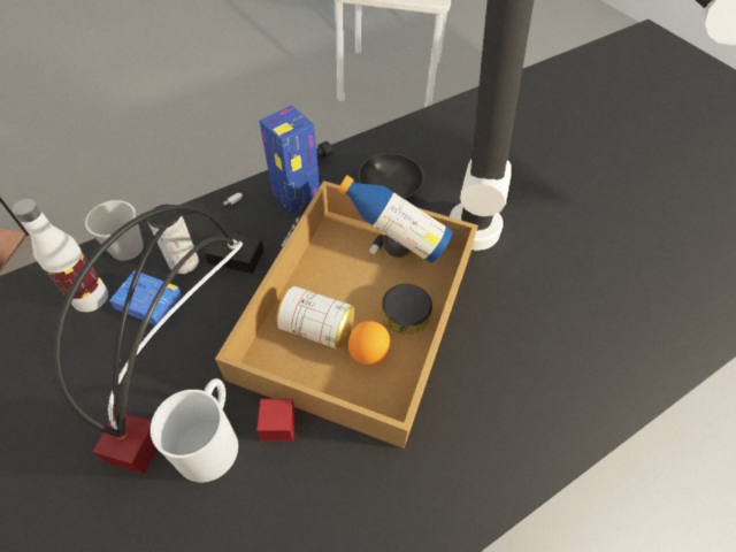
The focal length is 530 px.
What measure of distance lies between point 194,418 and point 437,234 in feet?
1.573

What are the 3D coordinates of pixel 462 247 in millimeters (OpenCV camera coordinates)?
(178, -53, 997)

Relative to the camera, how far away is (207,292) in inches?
37.15

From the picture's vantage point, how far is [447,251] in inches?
39.59

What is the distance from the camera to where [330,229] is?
103.1cm

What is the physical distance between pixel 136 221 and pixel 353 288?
0.379 m

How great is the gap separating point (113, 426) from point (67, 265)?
0.267m

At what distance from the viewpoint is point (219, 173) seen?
6.705 feet

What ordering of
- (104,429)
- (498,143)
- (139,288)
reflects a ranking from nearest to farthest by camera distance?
(104,429) → (498,143) → (139,288)

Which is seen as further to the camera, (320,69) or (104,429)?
(320,69)

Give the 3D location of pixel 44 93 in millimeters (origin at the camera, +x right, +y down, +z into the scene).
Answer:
(-1402, -789, 2306)

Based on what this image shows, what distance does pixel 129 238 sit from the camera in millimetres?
939

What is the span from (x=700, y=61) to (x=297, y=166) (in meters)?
1.148

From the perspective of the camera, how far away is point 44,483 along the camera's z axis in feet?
2.463

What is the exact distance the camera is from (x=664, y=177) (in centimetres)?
113.9

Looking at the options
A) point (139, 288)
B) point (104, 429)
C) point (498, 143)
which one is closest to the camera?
point (104, 429)

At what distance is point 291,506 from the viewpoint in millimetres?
740

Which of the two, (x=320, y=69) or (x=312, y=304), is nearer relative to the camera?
(x=312, y=304)

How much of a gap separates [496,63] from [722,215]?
668 mm

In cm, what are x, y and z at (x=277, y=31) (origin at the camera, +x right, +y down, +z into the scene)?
(-44.6, -120.7, 263.0)

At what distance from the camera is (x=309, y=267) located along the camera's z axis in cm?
97.7

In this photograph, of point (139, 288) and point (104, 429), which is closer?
point (104, 429)

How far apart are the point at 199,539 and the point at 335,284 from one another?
1.471ft
